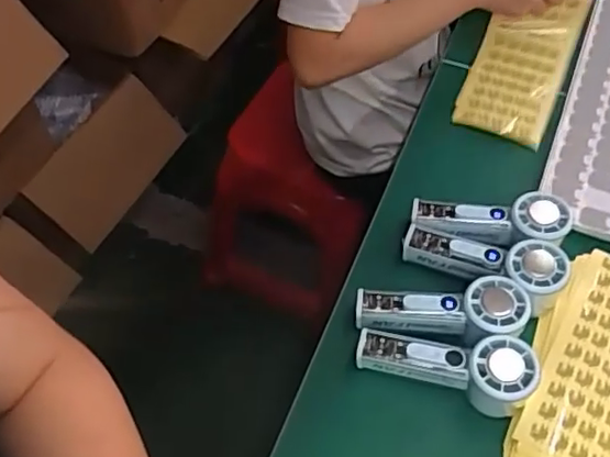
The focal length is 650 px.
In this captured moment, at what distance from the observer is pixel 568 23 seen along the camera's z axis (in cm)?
80.5

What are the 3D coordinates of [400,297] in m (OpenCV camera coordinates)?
(0.090, 0.064, 0.611)

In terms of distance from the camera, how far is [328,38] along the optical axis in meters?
0.72

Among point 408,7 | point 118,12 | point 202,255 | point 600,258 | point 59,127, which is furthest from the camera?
point 202,255

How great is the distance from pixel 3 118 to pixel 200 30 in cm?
69.7

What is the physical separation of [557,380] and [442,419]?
108 millimetres

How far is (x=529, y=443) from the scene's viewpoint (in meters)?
0.56

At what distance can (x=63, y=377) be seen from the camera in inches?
12.25

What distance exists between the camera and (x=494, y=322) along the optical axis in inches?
22.78

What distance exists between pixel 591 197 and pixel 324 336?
0.34m

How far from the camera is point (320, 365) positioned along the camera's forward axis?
611mm

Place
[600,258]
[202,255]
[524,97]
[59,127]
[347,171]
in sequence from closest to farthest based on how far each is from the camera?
[600,258] < [524,97] < [347,171] < [59,127] < [202,255]

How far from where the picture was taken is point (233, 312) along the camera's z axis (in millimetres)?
1283

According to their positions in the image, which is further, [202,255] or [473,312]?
[202,255]

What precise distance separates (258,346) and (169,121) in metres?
0.49

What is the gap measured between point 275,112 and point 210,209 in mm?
575

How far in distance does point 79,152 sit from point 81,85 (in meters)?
0.19

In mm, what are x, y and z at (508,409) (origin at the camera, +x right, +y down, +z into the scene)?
(180, 160, 579)

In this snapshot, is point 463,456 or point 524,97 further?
point 524,97

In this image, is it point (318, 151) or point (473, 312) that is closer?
point (473, 312)

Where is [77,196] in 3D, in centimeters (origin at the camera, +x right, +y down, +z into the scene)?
(-44.9, -6.4, 128.0)

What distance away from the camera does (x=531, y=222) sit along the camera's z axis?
0.64 meters

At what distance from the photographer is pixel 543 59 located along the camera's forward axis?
0.82 meters
